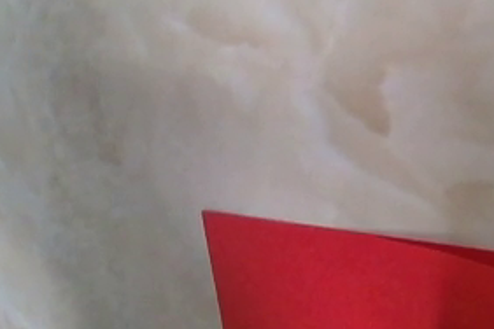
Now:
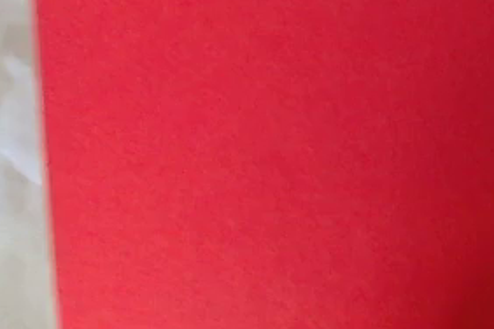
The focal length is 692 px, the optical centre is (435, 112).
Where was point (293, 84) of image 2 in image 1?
out of view
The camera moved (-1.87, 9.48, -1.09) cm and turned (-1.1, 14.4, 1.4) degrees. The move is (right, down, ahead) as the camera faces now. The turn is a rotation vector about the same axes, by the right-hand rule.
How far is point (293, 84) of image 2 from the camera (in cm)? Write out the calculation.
Match in image 1: out of view, so can't triangulate
Estimated depth: about 12.3 cm
